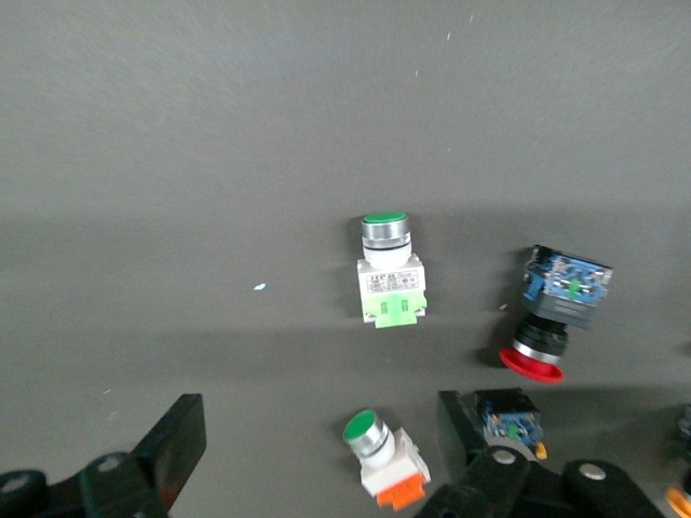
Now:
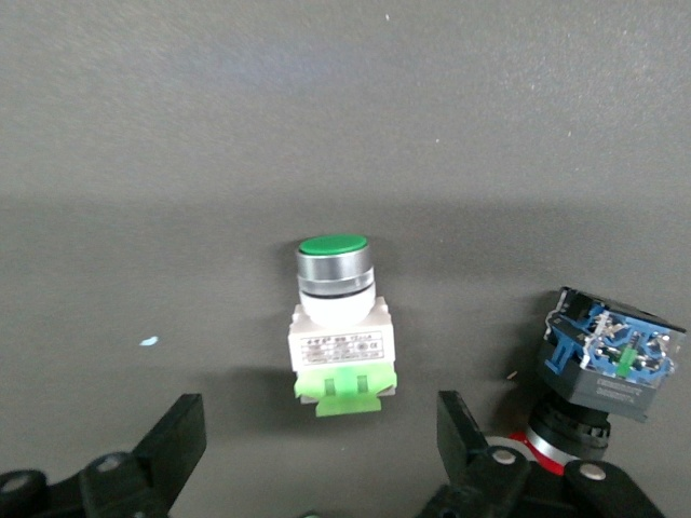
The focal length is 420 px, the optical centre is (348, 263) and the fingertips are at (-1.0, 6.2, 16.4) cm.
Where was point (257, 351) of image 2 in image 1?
[331, 291]
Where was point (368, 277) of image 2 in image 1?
[407, 238]
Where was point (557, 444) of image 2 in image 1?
[532, 346]
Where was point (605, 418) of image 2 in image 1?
[562, 328]
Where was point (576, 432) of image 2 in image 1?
[543, 337]
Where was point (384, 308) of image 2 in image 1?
[417, 259]
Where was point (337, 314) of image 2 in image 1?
[388, 260]
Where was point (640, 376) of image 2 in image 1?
[584, 298]
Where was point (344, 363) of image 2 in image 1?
[393, 291]
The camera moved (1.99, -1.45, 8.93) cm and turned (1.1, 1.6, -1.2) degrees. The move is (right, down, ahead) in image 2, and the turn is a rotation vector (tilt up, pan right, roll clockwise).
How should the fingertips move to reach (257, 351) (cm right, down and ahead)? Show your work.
In image 1: (331, 291)
Lens distortion: small
Without the rotation = (331, 291) rotated by (-1.1, -1.6, 1.2) degrees = (319, 299)
Shift in x = 319 - 257 = 62 px
Pixels from centre = 319 - 348 = -29 px
Depth = (focal length × move right - pixels from centre × move ahead) / shift = (420 × 1.99 - (-29) × 8.93) / 62 = (835.8 - (-258.97)) / 62 = 1094.77 / 62 = 17.7 cm
Right of the camera = (x - centre x) × depth / focal length = (257 - 348) × 17.7 / 420 = -3.8 cm
Down from the camera = (y - centre y) × depth / focal length = (351 - 263) × 17.7 / 420 = 3.7 cm
From the fingertips = (right, down, depth) - fingertips = (-3.8, 3.7, 17.7) - (-1.0, 6.2, 16.4) = (-2.8, -2.5, 1.3) cm
Between the fingers? no
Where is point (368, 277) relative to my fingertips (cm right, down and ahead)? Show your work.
In image 1: (407, 238)
Lens distortion: small
Without the rotation = (407, 238) rotated by (-1.1, -1.6, 1.2) degrees = (395, 247)
Shift in y = 247 - 277 = -30 px
Pixels from centre = 247 - 263 = -16 px
Depth = (focal length × move down - pixels from centre × move ahead) / shift = (420 × (-1.45) - (-16) × 8.93) / (-30) = (-609 - (-142.88)) / (-30) = -466.12 / (-30) = 15.5 cm
Right of the camera = (x - centre x) × depth / focal length = (368 - 348) × 15.5 / 420 = 0.7 cm
Down from the camera = (y - centre y) × depth / focal length = (277 - 263) × 15.5 / 420 = 0.5 cm
From the fingertips = (right, down, depth) - fingertips = (0.7, 0.5, 15.5) - (-1.0, 6.2, 16.4) = (1.7, -5.7, -0.9) cm
Between the fingers? no
